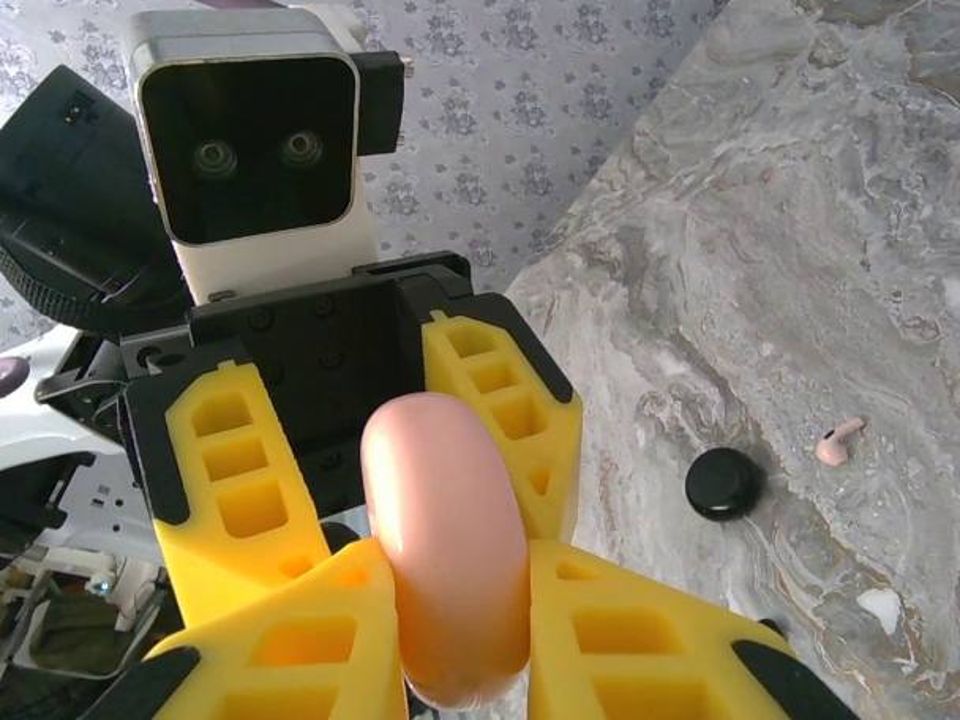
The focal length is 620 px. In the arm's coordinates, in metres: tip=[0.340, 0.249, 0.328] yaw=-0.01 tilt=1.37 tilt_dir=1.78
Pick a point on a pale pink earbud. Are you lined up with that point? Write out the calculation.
Pale pink earbud: at (831, 452)
Going straight down, the gripper lands at: (463, 575)
Error right in the image ≈ -0.004 m
Error up in the image ≈ 0.175 m
Image right, in the arm's axes = (cos(yaw), sin(yaw)) = (cos(-0.01), sin(-0.01)) = (1.000, -0.010)
Image up, in the arm's axes = (-sin(yaw), cos(yaw)) = (0.010, 1.000)
Move = error right * image right + error up * image up = -0.004 * (1.000, -0.010) + 0.175 * (0.010, 1.000) = (-0.002, 0.175) m
Target = tip + move = (0.340, 0.249) + (-0.002, 0.175) = (0.338, 0.424) m
Distance to move = sqrt((-0.002)^2 + 0.175^2) = 0.175 m
Lined up (within 0.02 m)? 0.175 >= 0.02, so no
